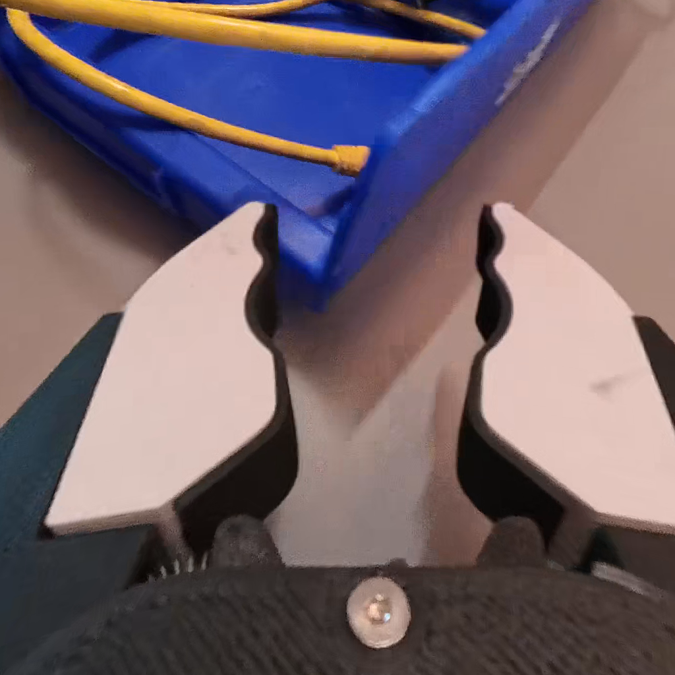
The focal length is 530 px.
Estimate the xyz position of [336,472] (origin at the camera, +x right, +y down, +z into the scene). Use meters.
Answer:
(0.001, 0.041, 0.181)

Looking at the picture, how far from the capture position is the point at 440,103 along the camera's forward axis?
11.1 centimetres

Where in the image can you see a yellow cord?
(184,27)

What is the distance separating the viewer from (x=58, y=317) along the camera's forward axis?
19.5cm

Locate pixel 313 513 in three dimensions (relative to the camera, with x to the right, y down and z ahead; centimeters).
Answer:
(-0.6, 5.2, 17.8)

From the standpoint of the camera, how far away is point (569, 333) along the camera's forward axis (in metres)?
0.086

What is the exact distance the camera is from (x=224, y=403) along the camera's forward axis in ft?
0.261

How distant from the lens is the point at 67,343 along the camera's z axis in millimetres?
192

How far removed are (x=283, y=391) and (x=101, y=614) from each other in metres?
0.033

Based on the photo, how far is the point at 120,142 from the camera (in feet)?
0.539

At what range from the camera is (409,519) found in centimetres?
17.8

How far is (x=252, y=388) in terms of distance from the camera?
8.1cm
